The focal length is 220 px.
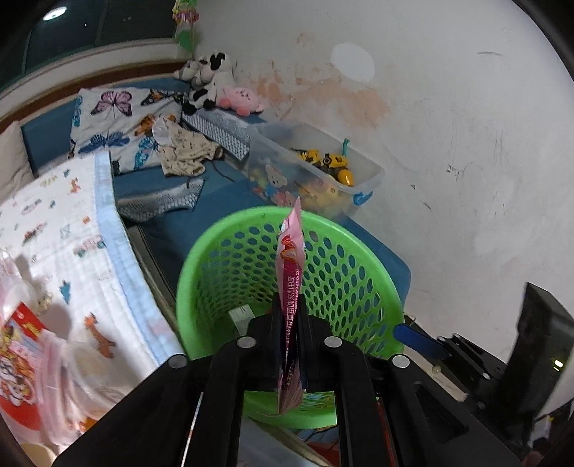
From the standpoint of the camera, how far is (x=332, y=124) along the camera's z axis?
78.0 centimetres

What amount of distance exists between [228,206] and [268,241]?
464mm

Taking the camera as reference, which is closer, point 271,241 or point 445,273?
point 271,241

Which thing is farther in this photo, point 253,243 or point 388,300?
point 253,243

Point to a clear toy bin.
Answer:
(316, 172)

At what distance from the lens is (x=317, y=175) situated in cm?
56.3

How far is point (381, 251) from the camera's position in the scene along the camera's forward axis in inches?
31.80

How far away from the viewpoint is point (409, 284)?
30.05 inches

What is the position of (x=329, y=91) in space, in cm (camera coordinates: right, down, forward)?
(17.0, -60.3, 70.9)

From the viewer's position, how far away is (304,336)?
0.272 ft

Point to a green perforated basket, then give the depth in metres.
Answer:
[215, 251], 0.252 metres

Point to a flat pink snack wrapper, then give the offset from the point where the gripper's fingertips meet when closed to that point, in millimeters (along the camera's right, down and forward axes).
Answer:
(292,266), offset (3, -24, -24)

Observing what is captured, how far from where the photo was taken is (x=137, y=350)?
0.147 metres

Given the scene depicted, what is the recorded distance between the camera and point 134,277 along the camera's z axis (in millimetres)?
189

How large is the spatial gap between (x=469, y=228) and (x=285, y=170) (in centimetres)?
68.4

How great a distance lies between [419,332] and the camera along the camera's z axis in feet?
0.535

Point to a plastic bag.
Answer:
[25,345]

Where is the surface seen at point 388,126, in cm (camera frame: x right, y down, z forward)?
(36.1, -41.6, 64.2)

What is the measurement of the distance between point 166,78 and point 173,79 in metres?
0.039

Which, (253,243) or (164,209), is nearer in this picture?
(253,243)

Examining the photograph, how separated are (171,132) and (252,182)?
0.476 m
